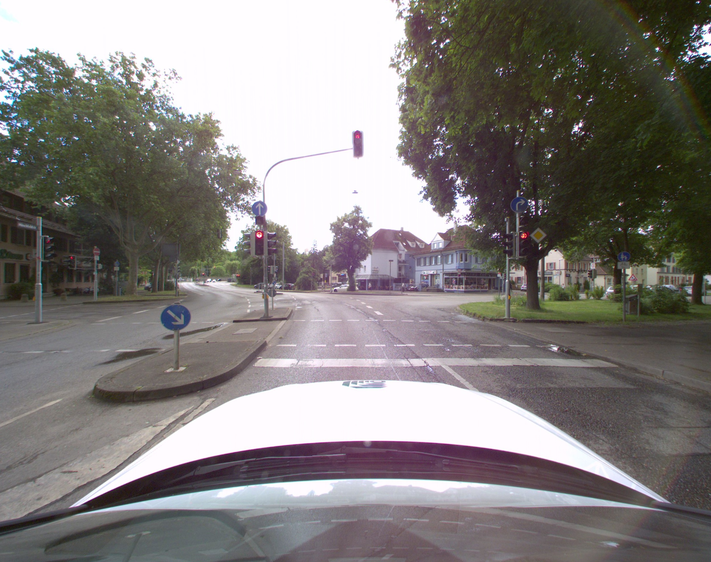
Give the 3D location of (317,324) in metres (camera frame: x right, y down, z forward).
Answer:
(-1.51, 1.56, 9.43)

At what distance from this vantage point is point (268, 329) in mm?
8385

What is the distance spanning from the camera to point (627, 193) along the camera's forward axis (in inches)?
345

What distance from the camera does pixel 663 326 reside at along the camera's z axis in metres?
9.91

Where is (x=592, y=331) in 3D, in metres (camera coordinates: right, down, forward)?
(7.47, 1.65, 8.56)

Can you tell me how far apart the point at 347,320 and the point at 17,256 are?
30.0 metres

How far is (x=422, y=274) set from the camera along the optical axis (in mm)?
52908

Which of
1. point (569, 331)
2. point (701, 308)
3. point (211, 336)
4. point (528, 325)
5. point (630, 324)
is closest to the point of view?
point (211, 336)

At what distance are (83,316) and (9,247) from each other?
17069 millimetres

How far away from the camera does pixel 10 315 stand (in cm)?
1373

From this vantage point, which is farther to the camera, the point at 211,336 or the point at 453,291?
the point at 453,291

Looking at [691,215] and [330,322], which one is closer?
[330,322]

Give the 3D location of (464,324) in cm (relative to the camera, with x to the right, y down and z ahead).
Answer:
(379, 161, 968)

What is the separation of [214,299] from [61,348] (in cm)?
1804

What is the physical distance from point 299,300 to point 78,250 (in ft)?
85.3

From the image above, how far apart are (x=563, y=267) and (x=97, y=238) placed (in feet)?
224

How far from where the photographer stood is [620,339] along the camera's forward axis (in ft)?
23.4

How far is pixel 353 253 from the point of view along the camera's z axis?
37382 millimetres

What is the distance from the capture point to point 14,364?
17.2ft

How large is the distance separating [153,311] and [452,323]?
1565cm

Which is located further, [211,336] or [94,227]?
[94,227]

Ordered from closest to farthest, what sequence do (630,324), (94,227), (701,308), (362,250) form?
(630,324) < (701,308) < (94,227) < (362,250)

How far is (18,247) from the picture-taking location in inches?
867
